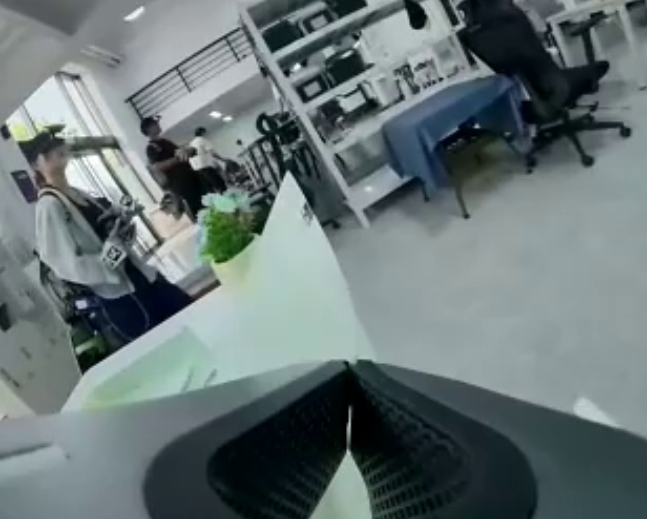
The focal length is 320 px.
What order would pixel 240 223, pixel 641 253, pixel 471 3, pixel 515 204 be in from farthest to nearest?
pixel 515 204 > pixel 471 3 > pixel 641 253 > pixel 240 223

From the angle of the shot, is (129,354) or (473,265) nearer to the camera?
(129,354)

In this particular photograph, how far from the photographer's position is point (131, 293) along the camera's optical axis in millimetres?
1344

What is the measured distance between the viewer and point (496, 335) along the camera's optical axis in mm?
1076

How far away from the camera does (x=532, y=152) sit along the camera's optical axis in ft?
5.86

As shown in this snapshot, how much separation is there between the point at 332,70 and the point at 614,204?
202.6cm

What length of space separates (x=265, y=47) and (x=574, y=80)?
1.95 m

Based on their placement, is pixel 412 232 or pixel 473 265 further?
pixel 412 232

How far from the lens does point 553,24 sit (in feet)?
6.20

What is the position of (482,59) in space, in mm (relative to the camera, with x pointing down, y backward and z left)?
(-1150, -1485, -920)

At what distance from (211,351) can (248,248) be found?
17.4 cm

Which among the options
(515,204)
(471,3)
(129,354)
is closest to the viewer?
(129,354)

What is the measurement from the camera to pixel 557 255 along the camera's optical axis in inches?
45.16

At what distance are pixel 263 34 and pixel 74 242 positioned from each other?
1837 mm

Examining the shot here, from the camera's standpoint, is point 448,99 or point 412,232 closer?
point 448,99

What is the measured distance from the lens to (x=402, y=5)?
2047 mm

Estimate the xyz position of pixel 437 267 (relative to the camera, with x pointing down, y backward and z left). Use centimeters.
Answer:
(5.3, -157.5, -58.5)

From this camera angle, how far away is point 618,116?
1523 mm

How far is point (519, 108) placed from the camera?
1491mm

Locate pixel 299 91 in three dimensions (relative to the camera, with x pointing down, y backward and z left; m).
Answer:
(-1.240, -2.158, 0.199)

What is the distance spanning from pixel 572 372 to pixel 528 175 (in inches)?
53.39

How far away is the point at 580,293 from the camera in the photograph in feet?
3.14

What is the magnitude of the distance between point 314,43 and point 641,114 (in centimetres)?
241.1
